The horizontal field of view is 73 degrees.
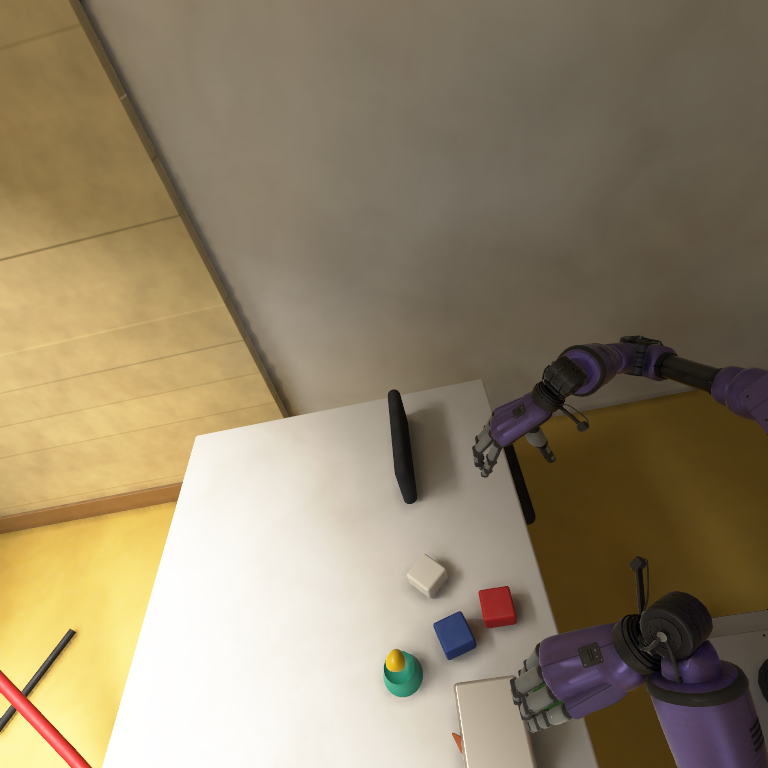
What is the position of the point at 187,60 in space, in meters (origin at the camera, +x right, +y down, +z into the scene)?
(-0.631, -1.038, 1.652)

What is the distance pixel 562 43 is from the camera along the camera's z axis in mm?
1680

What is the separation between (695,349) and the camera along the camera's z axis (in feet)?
8.569

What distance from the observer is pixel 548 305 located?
7.798 feet

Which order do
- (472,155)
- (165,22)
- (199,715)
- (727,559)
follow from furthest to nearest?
1. (727,559)
2. (472,155)
3. (165,22)
4. (199,715)

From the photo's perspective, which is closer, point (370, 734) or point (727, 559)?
point (370, 734)

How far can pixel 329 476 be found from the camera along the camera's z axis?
197.5 cm

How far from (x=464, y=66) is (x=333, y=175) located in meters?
0.574

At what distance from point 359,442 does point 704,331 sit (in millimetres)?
1810

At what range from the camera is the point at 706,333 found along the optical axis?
8.350 ft

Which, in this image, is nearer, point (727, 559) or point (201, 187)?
point (201, 187)

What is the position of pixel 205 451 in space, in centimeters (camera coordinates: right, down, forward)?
(-77.2, 29.2, 222.5)

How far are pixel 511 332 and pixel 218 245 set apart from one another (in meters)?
1.375

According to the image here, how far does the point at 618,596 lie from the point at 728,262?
1529 millimetres

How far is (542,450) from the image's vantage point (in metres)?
1.497

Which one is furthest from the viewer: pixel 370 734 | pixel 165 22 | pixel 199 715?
pixel 165 22

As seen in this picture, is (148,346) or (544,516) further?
(544,516)

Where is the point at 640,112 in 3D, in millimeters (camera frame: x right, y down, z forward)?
(915, -969, 1837)

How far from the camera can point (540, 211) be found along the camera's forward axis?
2.066 m

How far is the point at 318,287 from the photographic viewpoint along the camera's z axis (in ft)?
7.356

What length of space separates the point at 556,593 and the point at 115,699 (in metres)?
1.996

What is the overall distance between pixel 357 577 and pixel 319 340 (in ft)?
3.809

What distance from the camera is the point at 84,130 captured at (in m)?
1.699
